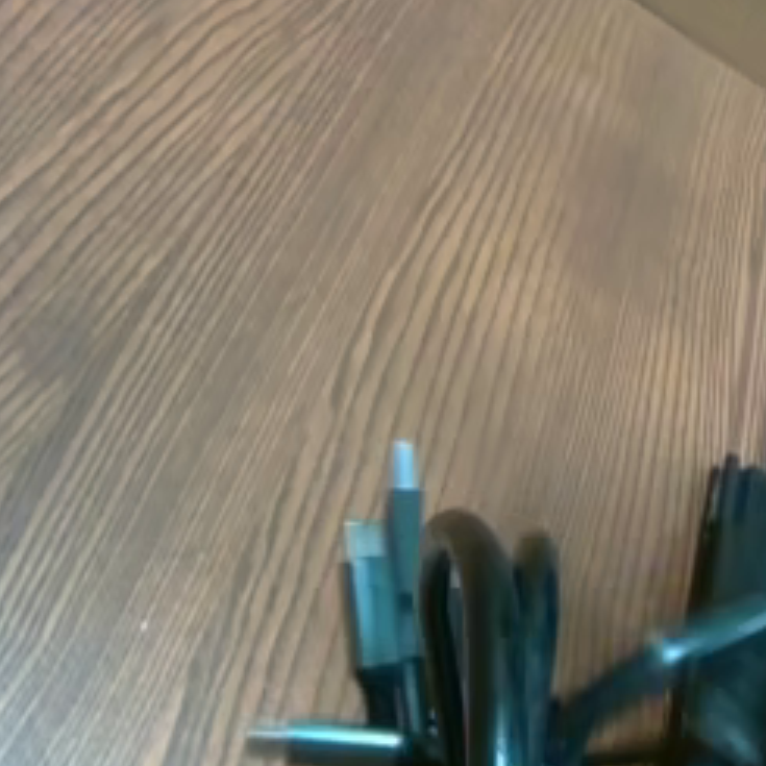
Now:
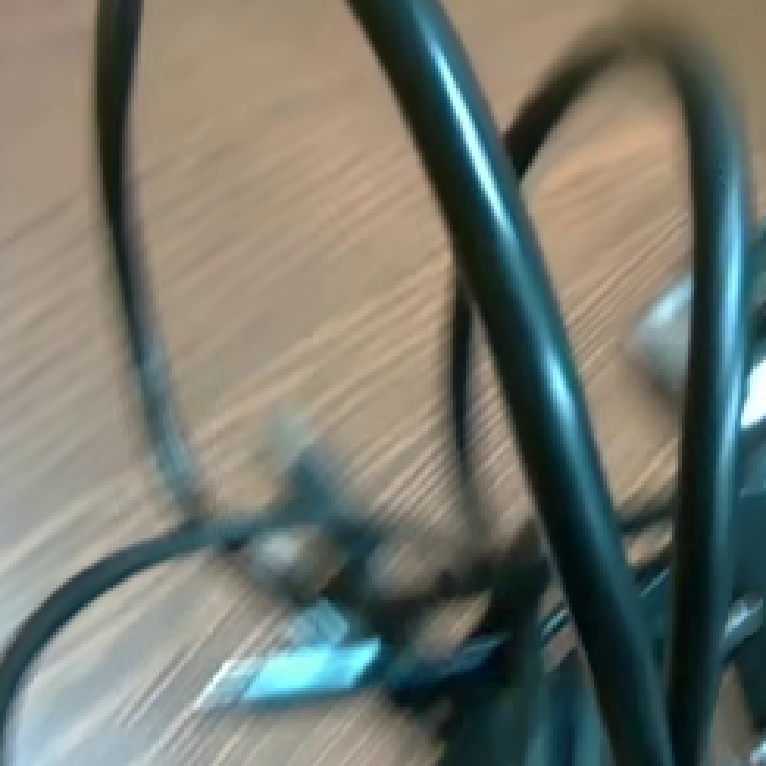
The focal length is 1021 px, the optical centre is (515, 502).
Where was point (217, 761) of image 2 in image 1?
[49, 627]
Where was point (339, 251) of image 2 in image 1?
[9, 78]
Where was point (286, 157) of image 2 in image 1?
out of view
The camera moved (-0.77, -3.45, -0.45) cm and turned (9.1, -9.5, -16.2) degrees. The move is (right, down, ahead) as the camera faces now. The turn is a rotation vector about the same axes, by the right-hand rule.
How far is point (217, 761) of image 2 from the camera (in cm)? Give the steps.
In image 1: (49, 627)
Lens distortion: small
Without the rotation = (49, 627) rotated by (-9.1, 9.5, 16.2) degrees = (194, 673)
Shift in y = 673 − 761 = -88 px
Pixels from centre = 673 − 502 = 171 px
Depth = (focal length × move down − pixels from centre × move ahead) / shift = (1021 × (-3.45) − 171 × (-0.45)) / (-88) = (-3522.45 − (-76.95)) / (-88) = -3445.5 / (-88) = 39.2 cm
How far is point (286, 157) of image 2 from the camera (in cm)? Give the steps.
In image 1: out of view, so can't triangulate
Depth ≈ 54.7 cm
